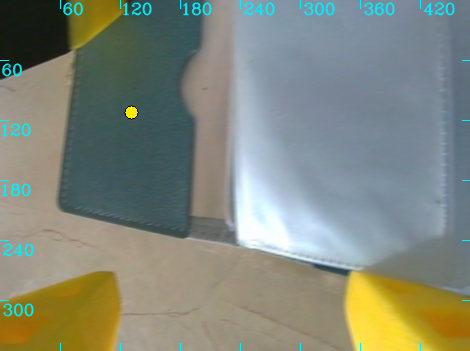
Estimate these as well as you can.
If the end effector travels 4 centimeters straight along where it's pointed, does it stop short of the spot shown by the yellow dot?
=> yes
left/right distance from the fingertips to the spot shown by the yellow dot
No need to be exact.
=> 4 centimeters to the left
